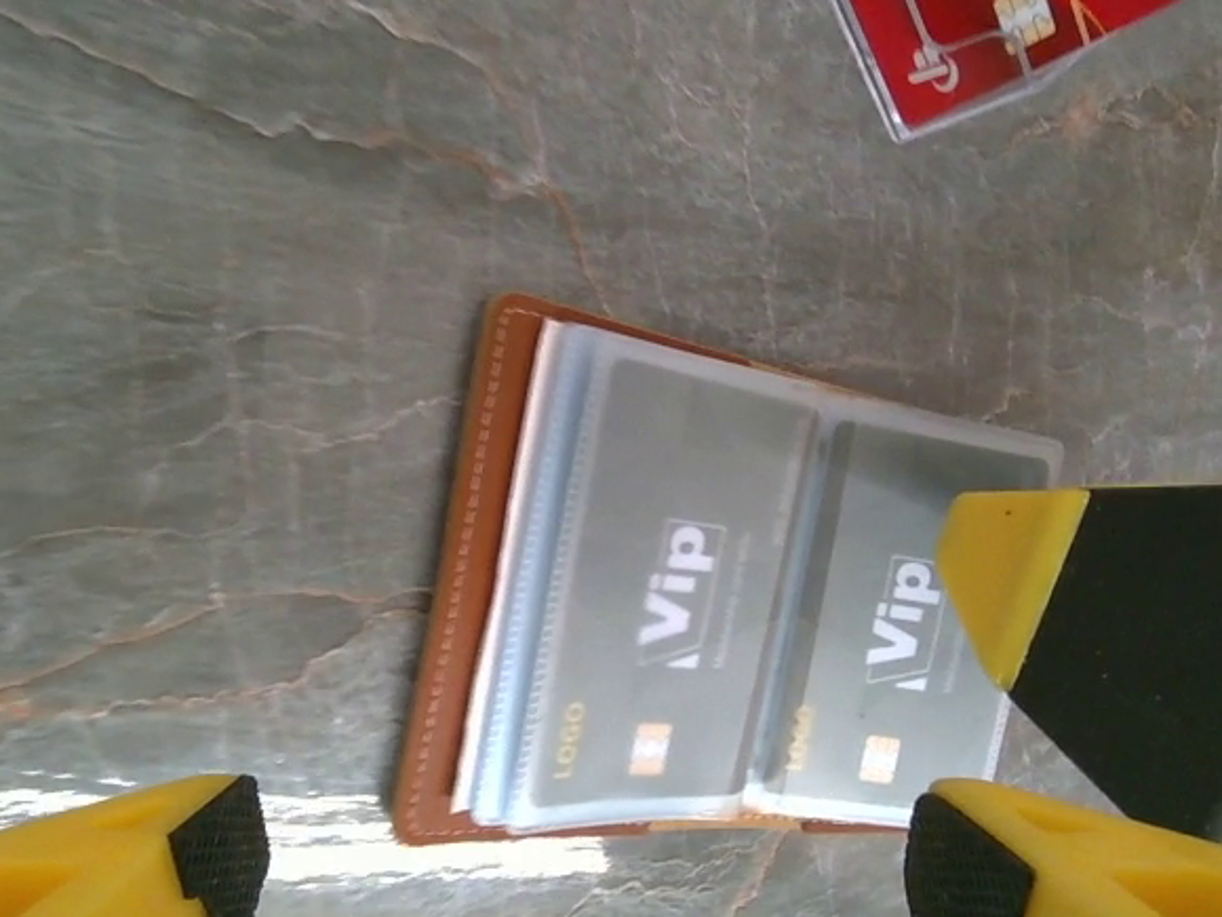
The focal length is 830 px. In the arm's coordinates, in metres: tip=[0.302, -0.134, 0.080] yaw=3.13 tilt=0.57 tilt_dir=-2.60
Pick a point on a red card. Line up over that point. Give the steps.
Red card: pixel (944, 57)
Where the gripper would land: (416, 649)
Error right in the image ≈ 0.114 m
Error up in the image ≈ 0.112 m
Image right, in the arm's axes = (cos(yaw), sin(yaw)) = (cos(3.13), sin(3.13)) = (-1.000, 0.012)
Image up, in the arm's axes = (-sin(yaw), cos(yaw)) = (-0.012, -1.000)
Move = error right * image right + error up * image up = 0.114 * (-1.000, 0.012) + 0.112 * (-0.012, -1.000) = (-0.115, -0.111) m
Goal = tip + move = (0.302, -0.134) + (-0.115, -0.111) = (0.187, -0.245) m
Distance to move = sqrt((-0.115)^2 + (-0.111)^2) = 0.160 m
Already lined up (within 0.02 m)? 0.160 >= 0.02, so no
